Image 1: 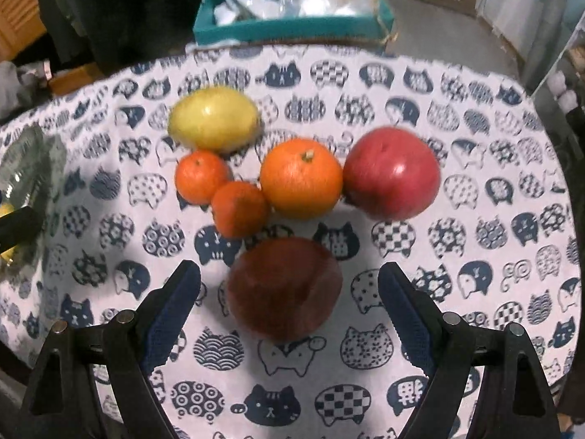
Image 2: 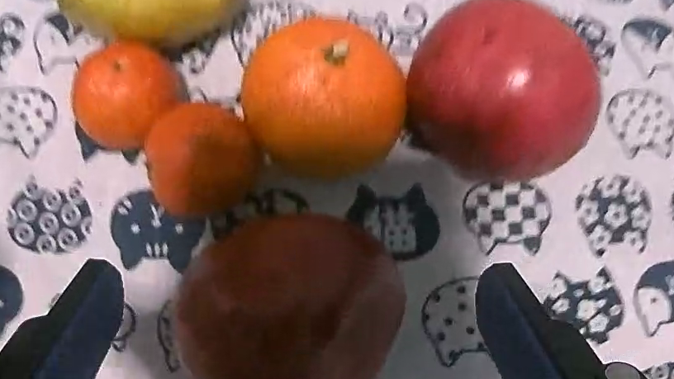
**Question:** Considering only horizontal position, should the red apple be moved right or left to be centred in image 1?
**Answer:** Left

